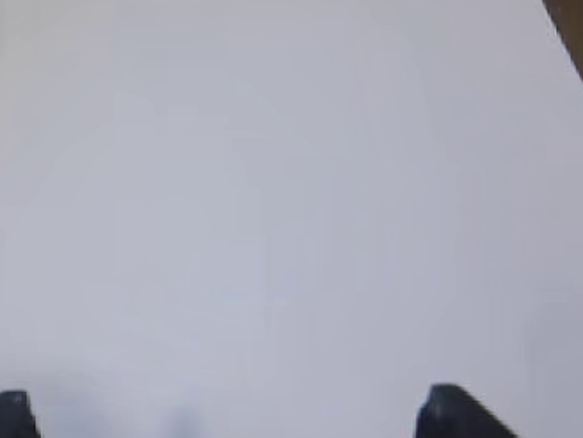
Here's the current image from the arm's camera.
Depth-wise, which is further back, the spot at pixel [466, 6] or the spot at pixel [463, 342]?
the spot at pixel [466, 6]
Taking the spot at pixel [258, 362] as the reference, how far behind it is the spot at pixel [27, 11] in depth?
about 6.5 cm
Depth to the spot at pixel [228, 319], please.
about 35.3 cm
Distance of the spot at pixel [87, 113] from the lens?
about 39.0 cm
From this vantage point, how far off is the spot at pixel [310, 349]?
about 35.2 cm
